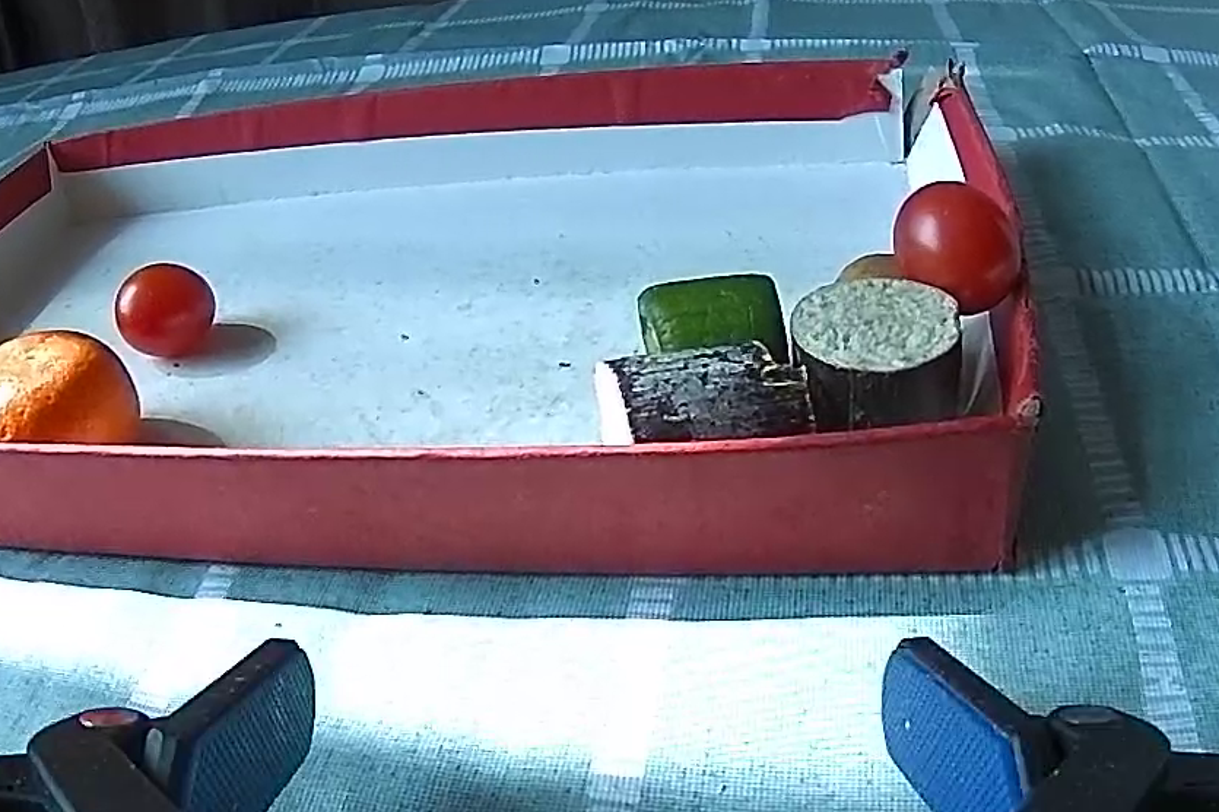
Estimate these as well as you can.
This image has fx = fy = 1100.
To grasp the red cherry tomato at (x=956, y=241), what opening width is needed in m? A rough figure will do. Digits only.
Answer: 0.03
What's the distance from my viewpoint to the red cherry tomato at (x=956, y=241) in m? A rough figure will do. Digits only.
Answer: 0.20
